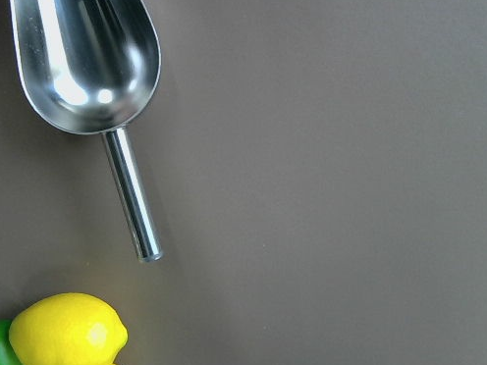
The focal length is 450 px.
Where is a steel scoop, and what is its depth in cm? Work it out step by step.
Position in the image: (85, 35)
Endpoints: (30, 103), (155, 85)
Size in the image = sqrt((155 - 30)**2 + (103 - 85)**2) = 126 px
Physical size ~ 8.6 cm
Depth = focal length * physical size / size in the image = 450 * 8.6 / 126 = 30.7 cm
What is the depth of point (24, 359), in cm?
34.8
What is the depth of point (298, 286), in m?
0.379
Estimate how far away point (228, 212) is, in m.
0.366
